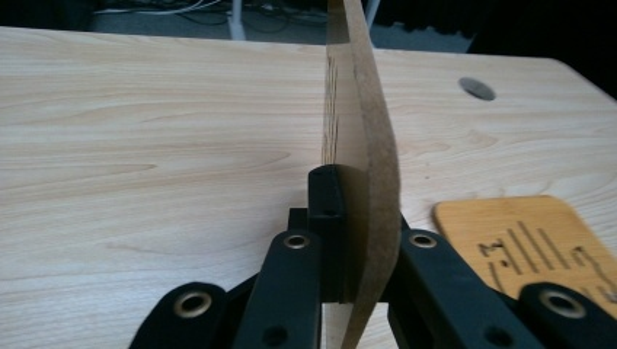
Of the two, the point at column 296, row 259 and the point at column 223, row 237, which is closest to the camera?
The point at column 296, row 259.

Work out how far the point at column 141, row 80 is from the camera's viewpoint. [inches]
~10.7 in.

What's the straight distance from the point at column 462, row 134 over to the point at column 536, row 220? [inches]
~4.2 in.

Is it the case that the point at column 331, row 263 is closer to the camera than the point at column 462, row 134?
Yes.

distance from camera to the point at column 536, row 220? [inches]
~10.1 in.

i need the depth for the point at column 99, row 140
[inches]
~8.7 in.

